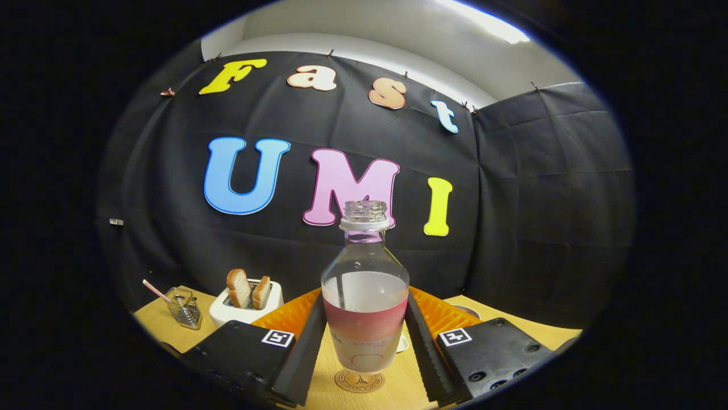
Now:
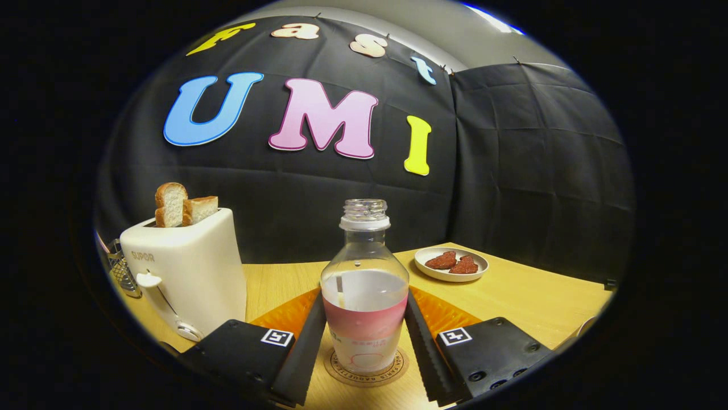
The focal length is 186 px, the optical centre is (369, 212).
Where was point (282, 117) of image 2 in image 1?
[313, 193]
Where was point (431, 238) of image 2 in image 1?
[448, 289]
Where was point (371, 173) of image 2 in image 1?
[392, 240]
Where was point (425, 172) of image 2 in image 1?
[444, 232]
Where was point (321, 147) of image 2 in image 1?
hidden
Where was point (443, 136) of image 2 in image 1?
[464, 192]
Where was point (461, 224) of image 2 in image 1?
[477, 278]
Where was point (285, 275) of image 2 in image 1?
hidden
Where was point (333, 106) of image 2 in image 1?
[357, 179]
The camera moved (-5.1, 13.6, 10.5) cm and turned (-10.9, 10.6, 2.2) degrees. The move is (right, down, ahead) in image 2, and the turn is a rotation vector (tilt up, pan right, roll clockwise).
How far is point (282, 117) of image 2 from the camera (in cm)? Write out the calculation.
In image 1: (313, 193)
Lens distortion: too large to triangulate
Depth ≈ 41.1 cm
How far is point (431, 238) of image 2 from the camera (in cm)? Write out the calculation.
In image 1: (448, 289)
Lens distortion: too large to triangulate
Depth ≈ 91.3 cm
